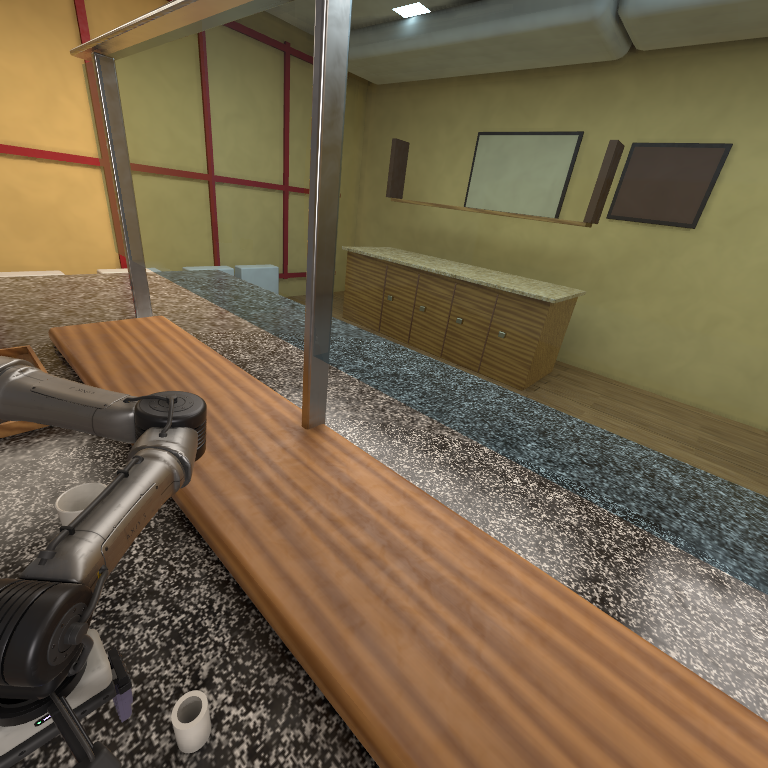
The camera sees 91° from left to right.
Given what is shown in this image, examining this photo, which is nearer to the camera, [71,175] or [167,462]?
[167,462]

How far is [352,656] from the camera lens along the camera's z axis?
0.538 meters

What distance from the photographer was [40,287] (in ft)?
6.747

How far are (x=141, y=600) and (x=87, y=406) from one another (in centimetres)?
33.8

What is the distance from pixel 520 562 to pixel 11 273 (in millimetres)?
4953

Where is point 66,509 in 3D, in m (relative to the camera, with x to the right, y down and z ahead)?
(-0.599, 0.237, 0.707)

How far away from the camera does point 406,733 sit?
46.7 cm

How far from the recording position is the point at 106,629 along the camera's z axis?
0.584m

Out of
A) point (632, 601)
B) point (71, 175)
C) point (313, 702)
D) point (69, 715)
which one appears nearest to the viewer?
point (69, 715)

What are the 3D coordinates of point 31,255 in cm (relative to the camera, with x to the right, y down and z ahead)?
(-354.0, -129.0, 375.8)

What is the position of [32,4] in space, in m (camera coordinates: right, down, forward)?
(-2.992, -3.231, 3.186)

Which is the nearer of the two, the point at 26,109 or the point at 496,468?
the point at 496,468

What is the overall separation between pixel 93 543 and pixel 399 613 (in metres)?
0.445

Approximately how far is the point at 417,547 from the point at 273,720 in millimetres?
336

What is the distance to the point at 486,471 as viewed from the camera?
106.7 cm

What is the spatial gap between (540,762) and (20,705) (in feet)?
1.808

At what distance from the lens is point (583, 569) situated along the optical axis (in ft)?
2.627

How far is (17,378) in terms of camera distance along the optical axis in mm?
588

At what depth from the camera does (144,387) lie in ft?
3.715

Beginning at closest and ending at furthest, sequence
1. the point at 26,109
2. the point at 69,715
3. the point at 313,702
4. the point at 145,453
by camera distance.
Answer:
the point at 69,715
the point at 145,453
the point at 313,702
the point at 26,109

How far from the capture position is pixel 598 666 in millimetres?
568

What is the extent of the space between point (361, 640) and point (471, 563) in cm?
25.2

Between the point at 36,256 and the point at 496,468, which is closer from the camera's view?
the point at 496,468
